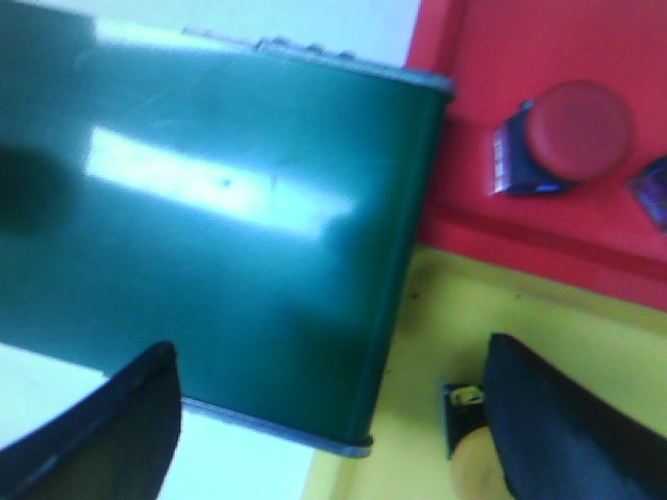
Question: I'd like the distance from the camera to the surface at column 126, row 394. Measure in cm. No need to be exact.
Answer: Roughly 9 cm.

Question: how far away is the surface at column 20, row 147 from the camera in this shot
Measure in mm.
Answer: It's 215 mm away.

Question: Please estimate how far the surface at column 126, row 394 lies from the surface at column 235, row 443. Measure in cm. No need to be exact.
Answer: Around 21 cm.

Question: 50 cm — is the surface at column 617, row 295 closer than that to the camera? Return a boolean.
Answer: true

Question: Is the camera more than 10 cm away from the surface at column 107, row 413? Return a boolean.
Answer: false

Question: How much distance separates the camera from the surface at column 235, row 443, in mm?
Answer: Maybe 282 mm.

